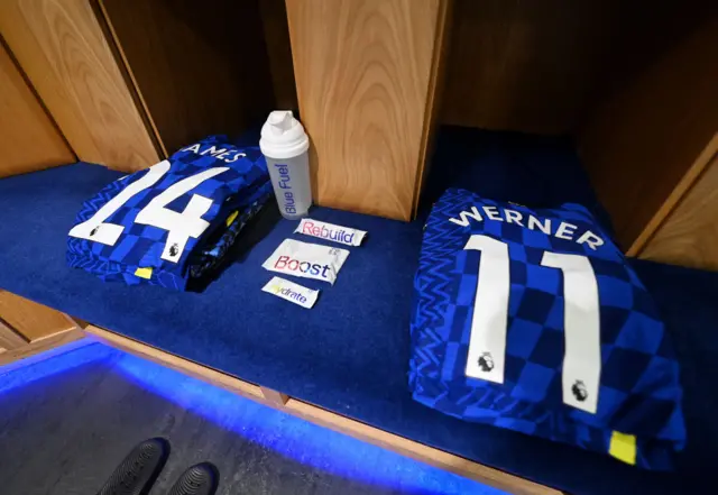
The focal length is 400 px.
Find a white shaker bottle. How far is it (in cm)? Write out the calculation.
Pixel: (287, 163)
Edges: (278, 110), (297, 218)
Size in pixels = √((297 - 278)² + (218 - 110)²) = 110 px
Real size ≈ 21.5 cm
Distance from the camera = focal length × real size / size in pixels = 400 × 21.5 / 110 = 78.2 cm
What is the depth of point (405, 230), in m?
0.866
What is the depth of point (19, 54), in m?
0.925
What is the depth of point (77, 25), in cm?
78.9
